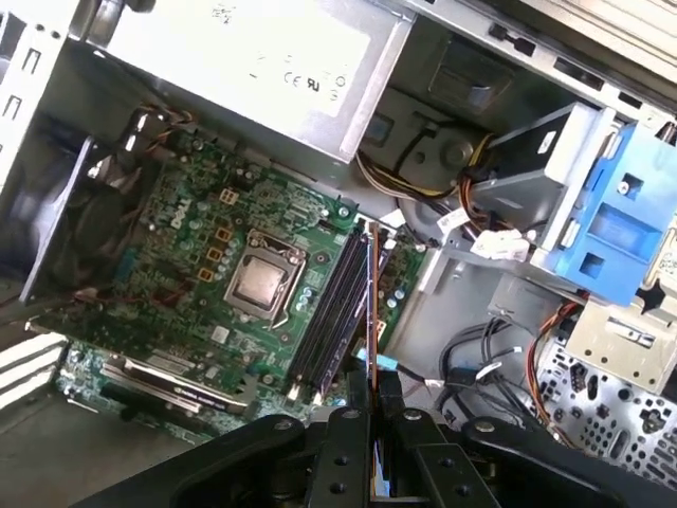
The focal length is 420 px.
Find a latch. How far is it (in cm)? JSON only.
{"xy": [619, 227], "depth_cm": 21.2}
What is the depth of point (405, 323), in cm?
37.8
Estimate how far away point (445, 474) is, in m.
0.085
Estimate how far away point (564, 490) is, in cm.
8.7
